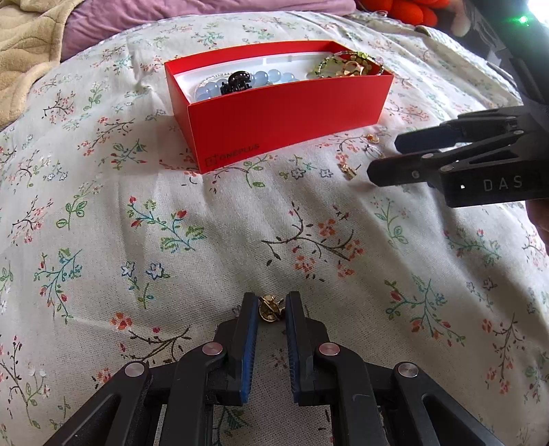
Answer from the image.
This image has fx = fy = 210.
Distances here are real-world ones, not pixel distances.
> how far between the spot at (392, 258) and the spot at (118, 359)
16.0 centimeters
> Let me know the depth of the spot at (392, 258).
13.8 centimeters
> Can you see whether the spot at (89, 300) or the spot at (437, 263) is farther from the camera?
The spot at (437, 263)
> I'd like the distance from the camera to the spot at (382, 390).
6.2 centimeters
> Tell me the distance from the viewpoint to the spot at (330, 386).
6.6 centimeters
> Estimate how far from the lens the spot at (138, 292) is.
11.3 centimeters
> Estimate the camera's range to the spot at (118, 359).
9.4 centimeters
